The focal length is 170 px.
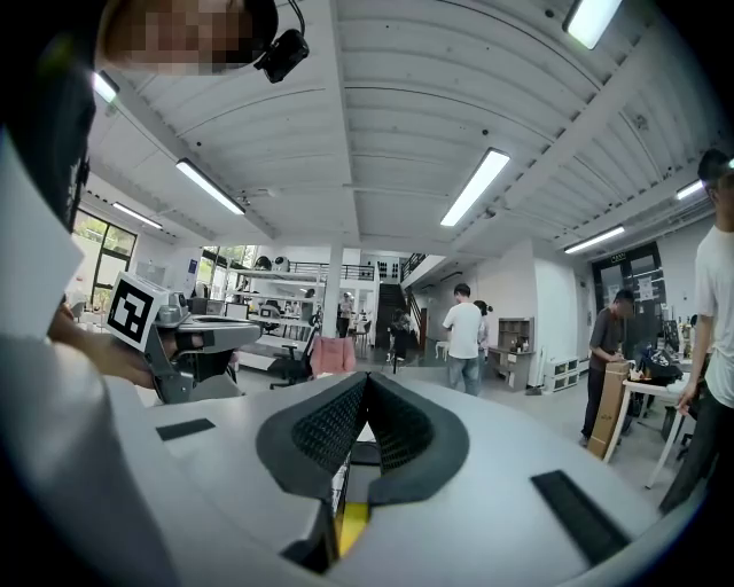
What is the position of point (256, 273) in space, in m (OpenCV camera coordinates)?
(-2.129, -0.298, 2.994)

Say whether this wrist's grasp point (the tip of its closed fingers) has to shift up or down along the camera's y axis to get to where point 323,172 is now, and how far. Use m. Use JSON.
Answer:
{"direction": "up", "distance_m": 1.491}

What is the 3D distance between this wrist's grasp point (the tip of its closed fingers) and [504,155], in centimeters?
171.1

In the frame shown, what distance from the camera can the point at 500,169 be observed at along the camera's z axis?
3.487 feet

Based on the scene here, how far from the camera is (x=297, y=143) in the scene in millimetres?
1446

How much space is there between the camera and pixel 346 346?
104.33 inches

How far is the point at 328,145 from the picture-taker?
4.856 feet

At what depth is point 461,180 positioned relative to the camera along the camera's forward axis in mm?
1773

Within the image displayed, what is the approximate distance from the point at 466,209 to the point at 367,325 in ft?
13.128

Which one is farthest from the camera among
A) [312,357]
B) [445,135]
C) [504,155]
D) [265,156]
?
[312,357]

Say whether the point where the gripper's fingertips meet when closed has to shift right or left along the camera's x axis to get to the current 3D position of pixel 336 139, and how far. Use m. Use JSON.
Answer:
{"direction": "left", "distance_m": 0.279}

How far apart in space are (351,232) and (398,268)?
10.294ft

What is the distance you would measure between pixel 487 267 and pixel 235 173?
5184 millimetres

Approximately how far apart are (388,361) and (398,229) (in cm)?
267.9

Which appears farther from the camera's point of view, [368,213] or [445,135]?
[368,213]

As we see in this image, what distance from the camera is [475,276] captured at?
4.232 metres

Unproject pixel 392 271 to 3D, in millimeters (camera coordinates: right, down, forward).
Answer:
(849, -625, 6020)

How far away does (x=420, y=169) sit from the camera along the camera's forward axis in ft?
5.656

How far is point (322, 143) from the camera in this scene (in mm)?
1463

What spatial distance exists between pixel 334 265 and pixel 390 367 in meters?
2.287

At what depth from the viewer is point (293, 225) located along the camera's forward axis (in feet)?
10.983

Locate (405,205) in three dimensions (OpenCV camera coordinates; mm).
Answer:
(560, -1261, 2473)

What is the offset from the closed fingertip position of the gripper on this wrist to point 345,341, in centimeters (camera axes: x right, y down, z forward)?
(-35.9, 79.1, 265.2)

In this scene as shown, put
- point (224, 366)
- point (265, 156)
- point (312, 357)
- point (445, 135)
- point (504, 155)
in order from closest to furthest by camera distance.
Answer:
1. point (224, 366)
2. point (504, 155)
3. point (445, 135)
4. point (265, 156)
5. point (312, 357)

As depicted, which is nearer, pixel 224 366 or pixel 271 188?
pixel 224 366

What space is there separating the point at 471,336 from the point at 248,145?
3375 millimetres

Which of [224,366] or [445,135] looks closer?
[224,366]
